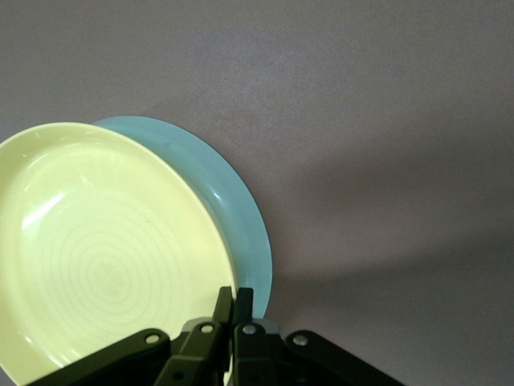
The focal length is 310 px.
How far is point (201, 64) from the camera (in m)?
0.179
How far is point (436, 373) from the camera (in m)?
0.173
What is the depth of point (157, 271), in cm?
18.8
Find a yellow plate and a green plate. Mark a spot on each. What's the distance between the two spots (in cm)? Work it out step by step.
Yellow plate: pixel (96, 250), depth ~ 19.9 cm
Green plate: pixel (233, 209), depth ~ 17.7 cm
Difference in the image plane ~ 9.4 cm
Depth difference = 19.9 - 17.7 = 2.2 cm
Total distance = sqrt(difference in the image plane**2 + depth difference**2) = sqrt(9.4**2 + 2.2**2) = 9.7 cm
